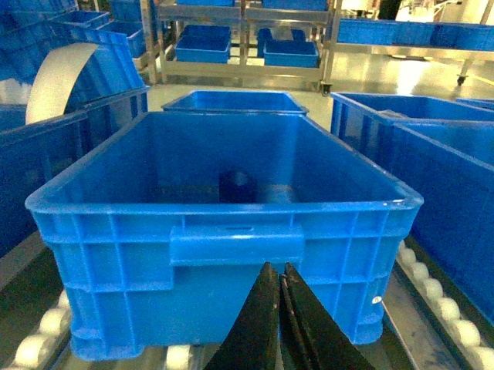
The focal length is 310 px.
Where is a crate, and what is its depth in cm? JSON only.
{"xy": [174, 258], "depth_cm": 23.4}
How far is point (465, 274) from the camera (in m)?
0.391
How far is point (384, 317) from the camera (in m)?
0.335
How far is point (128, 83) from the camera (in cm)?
88.2
